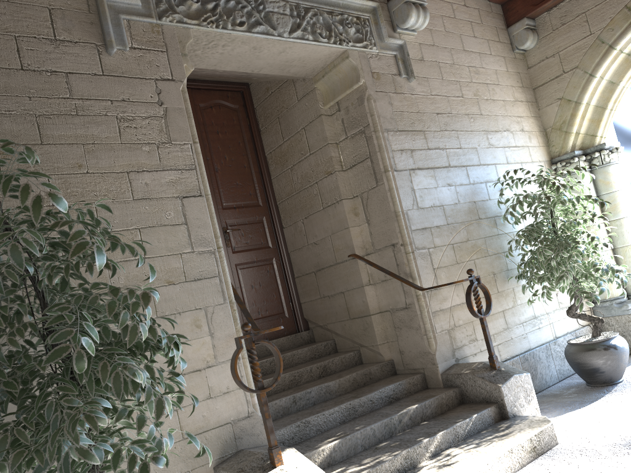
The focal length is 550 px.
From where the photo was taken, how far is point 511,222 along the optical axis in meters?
4.19

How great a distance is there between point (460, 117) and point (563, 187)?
0.95 meters

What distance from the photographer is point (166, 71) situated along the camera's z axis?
8.91ft

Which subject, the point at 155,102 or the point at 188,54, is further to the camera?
the point at 188,54

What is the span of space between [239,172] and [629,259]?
10.7 ft

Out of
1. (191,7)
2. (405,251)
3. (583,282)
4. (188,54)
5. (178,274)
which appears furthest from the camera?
(583,282)

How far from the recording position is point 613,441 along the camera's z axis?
8.73 feet

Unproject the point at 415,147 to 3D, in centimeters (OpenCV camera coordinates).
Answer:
(68, -78, 371)

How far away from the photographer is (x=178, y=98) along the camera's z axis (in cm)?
272

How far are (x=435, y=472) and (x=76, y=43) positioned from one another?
2.55 m

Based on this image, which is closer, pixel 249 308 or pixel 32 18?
pixel 32 18

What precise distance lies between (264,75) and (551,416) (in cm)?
286

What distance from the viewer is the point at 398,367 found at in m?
3.67

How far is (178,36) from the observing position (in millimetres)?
2796

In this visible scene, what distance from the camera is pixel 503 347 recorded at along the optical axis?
382 cm

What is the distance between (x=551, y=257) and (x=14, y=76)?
10.4 ft

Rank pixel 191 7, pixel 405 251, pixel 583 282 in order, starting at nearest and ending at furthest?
pixel 191 7 → pixel 405 251 → pixel 583 282

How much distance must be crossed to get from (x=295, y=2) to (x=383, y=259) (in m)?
1.70

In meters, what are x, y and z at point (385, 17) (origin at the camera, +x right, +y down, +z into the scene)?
(0.49, -1.70, 3.81)

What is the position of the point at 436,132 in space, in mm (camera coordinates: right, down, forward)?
(860, -923, 3878)

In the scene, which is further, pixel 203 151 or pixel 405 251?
pixel 203 151

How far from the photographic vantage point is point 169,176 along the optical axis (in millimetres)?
2608

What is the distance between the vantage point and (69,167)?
7.70 feet
